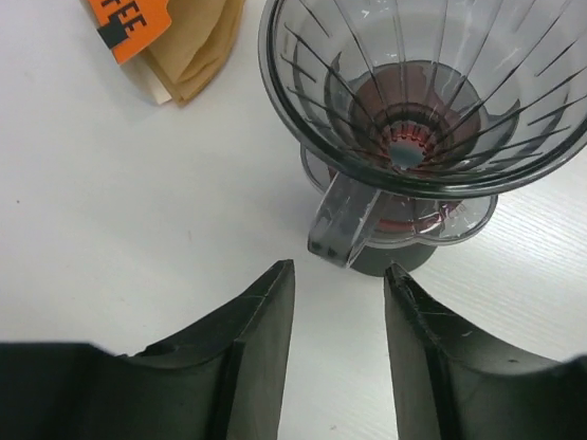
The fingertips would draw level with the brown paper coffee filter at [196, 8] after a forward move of 26.3 centimeters.
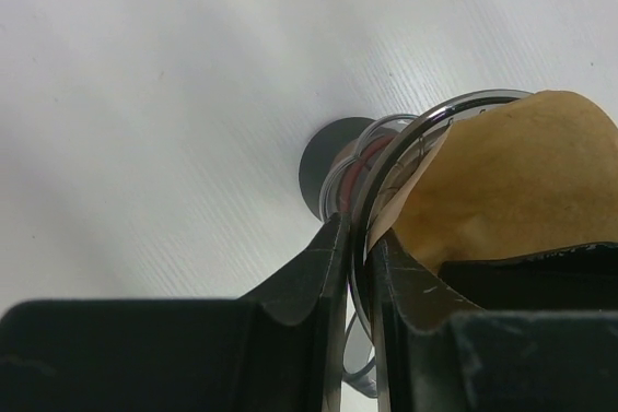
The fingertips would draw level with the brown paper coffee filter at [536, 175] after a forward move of 2.2 centimeters.
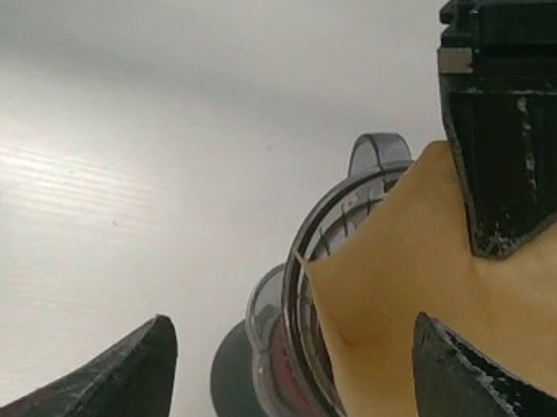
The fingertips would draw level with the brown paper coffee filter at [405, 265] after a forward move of 6.4 centimeters.
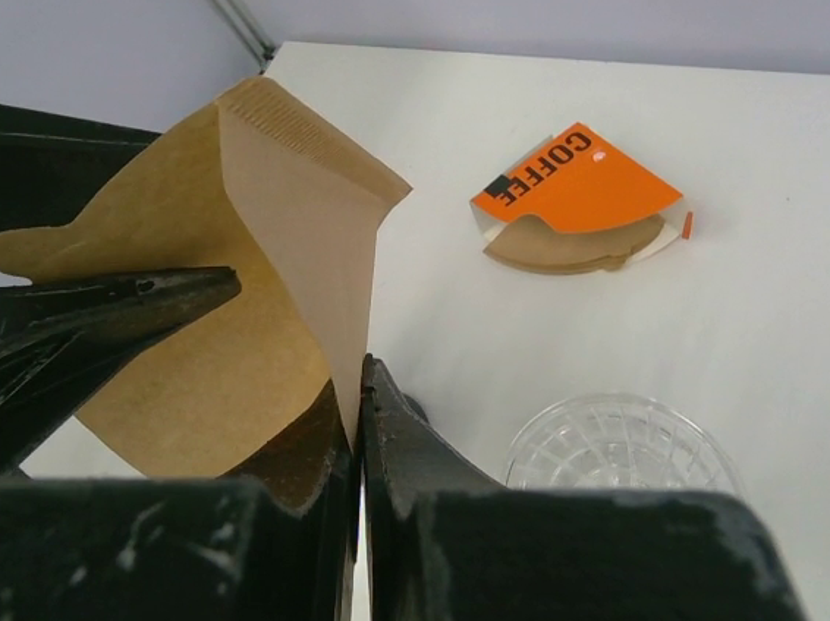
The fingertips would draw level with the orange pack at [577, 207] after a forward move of 28.8 centimeters.
